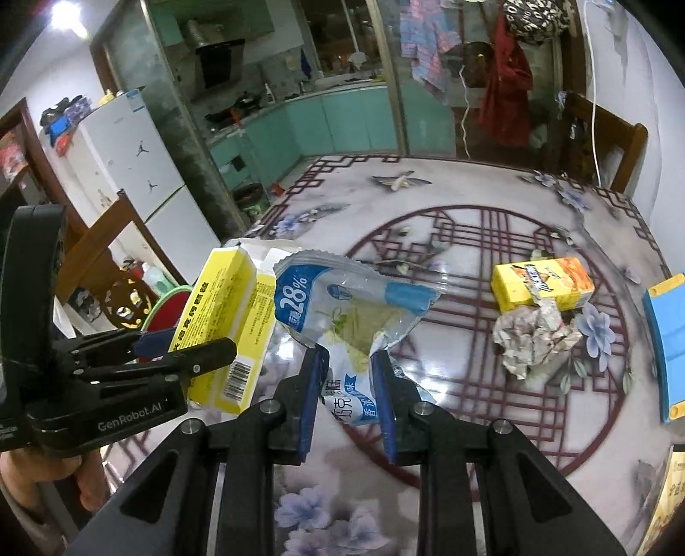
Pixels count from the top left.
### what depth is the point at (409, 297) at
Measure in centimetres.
12.3 centimetres.

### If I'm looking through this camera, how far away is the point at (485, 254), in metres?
0.330 metres.

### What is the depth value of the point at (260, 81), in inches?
92.7 inches.

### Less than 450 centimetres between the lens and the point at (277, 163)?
Yep.

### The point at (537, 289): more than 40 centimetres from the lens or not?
Nope.

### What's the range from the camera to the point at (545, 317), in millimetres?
184 millimetres.

